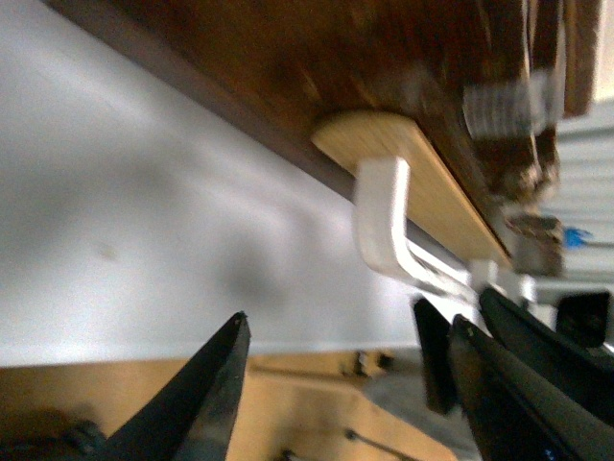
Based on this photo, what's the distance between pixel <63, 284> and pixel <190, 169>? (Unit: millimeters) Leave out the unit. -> 97
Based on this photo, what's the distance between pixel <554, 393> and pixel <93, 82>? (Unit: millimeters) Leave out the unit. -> 222
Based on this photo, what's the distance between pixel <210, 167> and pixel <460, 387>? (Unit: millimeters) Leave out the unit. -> 204
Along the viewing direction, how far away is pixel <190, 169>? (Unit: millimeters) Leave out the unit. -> 236
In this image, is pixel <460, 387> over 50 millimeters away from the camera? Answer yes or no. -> yes
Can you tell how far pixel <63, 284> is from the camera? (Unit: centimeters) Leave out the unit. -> 17.5
